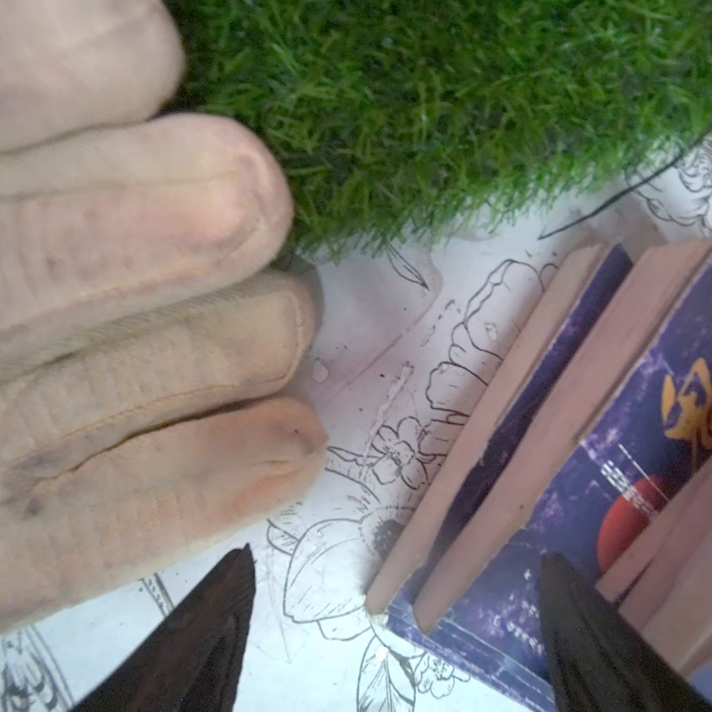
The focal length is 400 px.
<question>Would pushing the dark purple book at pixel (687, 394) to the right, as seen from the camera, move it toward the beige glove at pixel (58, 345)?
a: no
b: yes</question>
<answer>a</answer>
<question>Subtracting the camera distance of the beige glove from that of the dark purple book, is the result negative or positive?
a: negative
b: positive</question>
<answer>b</answer>
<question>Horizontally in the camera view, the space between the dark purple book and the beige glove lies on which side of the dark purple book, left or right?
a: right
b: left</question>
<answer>b</answer>
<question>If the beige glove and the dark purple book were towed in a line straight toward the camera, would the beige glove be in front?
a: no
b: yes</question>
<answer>b</answer>
